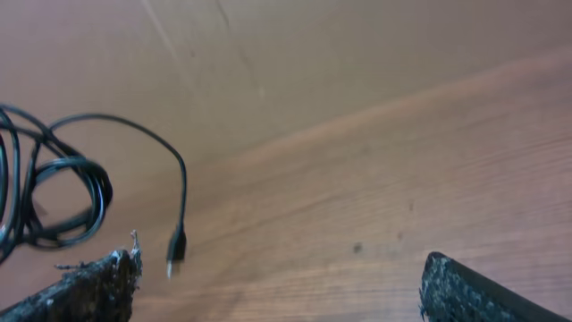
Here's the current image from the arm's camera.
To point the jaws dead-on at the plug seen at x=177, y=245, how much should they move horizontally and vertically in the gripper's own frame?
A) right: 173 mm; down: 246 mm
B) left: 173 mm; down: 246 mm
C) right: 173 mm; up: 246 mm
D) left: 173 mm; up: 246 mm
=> B)
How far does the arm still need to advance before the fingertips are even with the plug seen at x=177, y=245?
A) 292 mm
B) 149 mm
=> A)
